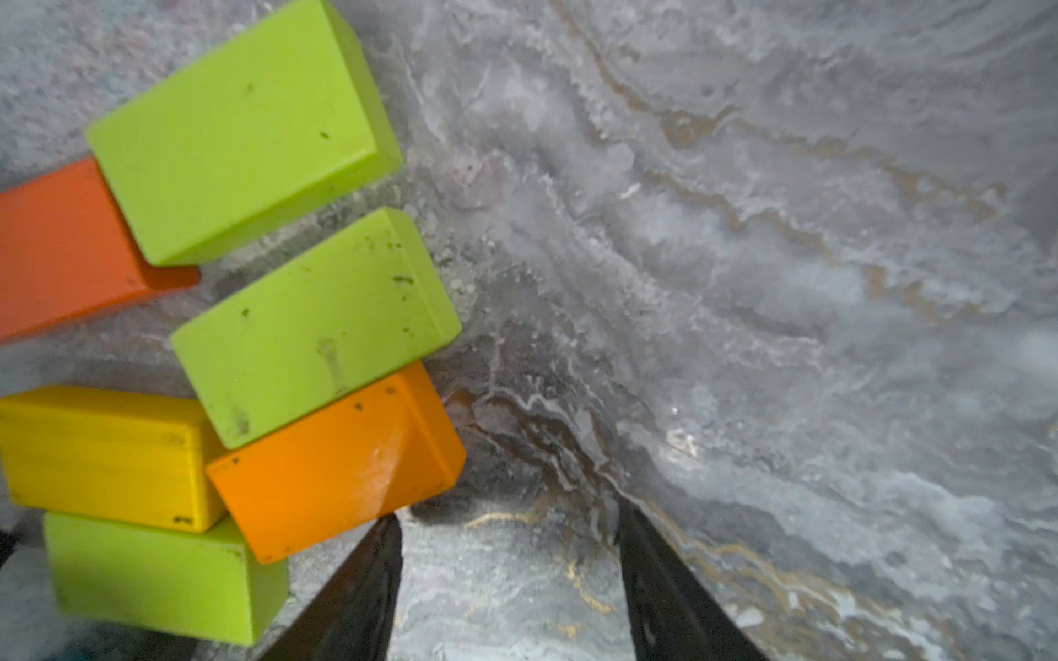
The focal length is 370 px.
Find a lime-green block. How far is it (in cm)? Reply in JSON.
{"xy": [262, 131], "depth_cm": 7.5}
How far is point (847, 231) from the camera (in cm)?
8.1
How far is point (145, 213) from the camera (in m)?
0.078
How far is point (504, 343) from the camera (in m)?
0.092
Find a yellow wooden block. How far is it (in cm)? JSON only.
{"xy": [104, 453], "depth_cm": 9.1}
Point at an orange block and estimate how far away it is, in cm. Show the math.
Position in the image: (365, 458)
Edge pixels: (313, 414), (365, 521)
Apparent size = √((365 − 313)² + (521 − 414)²) = 119 px
Physical size ≈ 2.6 cm
Depth = focal length × physical size / apparent size = 370 × 2.6 / 119 = 8.1 cm
